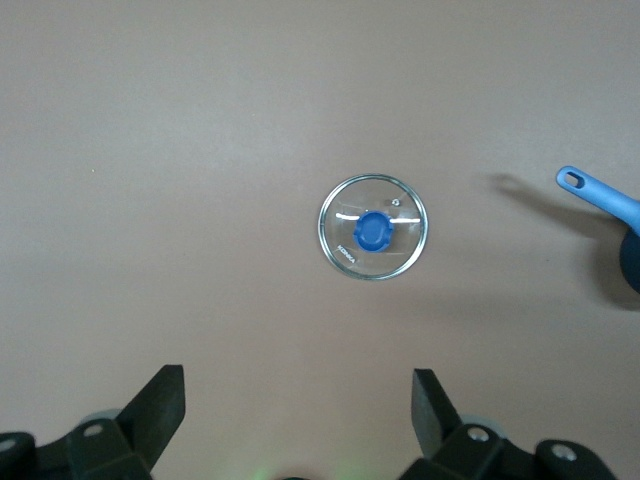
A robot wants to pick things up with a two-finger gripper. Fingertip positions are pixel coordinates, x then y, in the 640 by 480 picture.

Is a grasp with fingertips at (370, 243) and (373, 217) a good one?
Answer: No

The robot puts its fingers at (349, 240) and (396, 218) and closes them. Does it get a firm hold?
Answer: Yes

